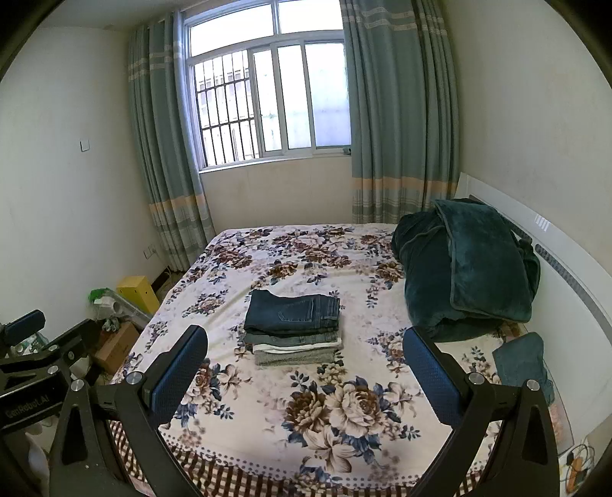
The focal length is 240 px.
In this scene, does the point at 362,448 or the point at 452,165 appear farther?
the point at 452,165

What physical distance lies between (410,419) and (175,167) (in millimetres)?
2455

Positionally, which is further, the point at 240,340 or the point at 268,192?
the point at 268,192

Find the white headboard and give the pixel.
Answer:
[574, 275]

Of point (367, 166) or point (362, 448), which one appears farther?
point (367, 166)

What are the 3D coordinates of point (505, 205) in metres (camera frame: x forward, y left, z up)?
(1.070, -1.275, 0.346)

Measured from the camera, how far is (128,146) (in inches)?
62.84

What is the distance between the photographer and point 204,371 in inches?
32.49

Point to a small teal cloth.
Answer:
[522,363]

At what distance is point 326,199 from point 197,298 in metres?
1.391

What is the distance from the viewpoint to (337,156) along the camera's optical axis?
73.44 inches

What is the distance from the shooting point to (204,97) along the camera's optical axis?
180.6 cm

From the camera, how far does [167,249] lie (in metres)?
2.261

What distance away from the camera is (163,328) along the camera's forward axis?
1059mm

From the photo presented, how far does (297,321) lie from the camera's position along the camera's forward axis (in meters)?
0.837

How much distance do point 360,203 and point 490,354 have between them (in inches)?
62.25

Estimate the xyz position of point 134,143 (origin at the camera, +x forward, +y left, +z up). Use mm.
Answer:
(1649, 1733, 1153)

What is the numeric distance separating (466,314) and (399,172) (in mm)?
1381

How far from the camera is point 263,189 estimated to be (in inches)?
81.56
